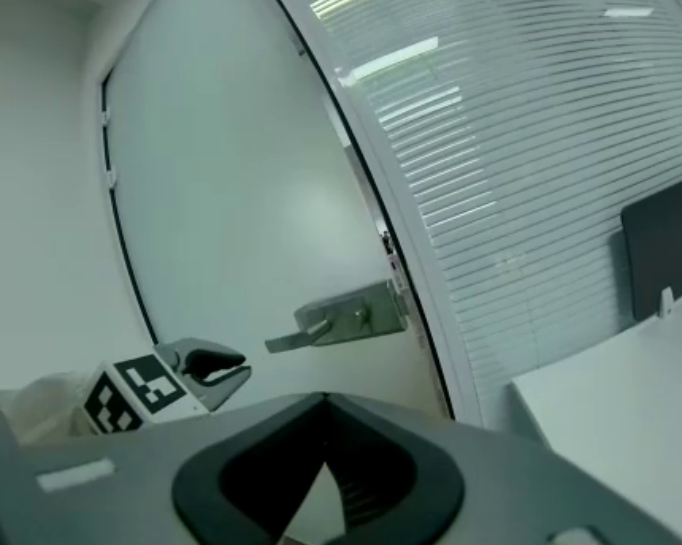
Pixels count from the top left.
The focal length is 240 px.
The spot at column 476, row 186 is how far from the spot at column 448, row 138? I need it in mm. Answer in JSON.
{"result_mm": 100}

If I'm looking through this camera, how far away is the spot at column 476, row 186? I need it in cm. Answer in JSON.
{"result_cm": 38.9}

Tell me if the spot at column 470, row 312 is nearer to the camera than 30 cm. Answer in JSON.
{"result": false}

